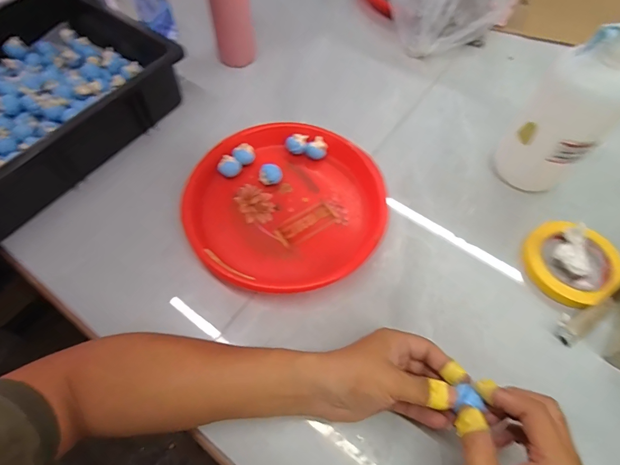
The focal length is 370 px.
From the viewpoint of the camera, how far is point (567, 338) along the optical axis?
42.0 cm

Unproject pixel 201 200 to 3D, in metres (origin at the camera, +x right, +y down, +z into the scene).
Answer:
(-0.143, -0.042, 0.483)

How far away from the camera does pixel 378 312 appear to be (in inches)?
17.08

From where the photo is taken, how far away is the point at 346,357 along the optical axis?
34.5cm

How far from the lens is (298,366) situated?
0.339 metres

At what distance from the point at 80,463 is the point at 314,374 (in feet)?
3.146

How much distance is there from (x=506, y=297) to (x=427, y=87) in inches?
14.42

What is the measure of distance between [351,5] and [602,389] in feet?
2.444

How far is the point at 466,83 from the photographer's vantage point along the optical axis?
63.5cm

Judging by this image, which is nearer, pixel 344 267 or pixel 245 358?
pixel 245 358

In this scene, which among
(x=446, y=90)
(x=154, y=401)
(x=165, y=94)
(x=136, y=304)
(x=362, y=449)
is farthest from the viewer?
(x=446, y=90)

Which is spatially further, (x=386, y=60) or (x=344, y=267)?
(x=386, y=60)

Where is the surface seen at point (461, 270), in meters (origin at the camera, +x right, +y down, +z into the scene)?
(0.185, 0.047, 0.462)

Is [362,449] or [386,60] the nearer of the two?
[362,449]

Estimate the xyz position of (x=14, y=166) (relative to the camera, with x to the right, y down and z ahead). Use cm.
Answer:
(-33.2, -7.4, 40.6)

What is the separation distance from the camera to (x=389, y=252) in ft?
1.557

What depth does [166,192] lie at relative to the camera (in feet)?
1.697

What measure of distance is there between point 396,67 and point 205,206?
1.383ft

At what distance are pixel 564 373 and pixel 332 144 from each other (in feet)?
1.266

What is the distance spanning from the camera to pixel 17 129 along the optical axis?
0.486m

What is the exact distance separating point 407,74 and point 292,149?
26.9 cm

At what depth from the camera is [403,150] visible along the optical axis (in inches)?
21.94

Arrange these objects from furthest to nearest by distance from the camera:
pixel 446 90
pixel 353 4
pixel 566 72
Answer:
1. pixel 353 4
2. pixel 446 90
3. pixel 566 72
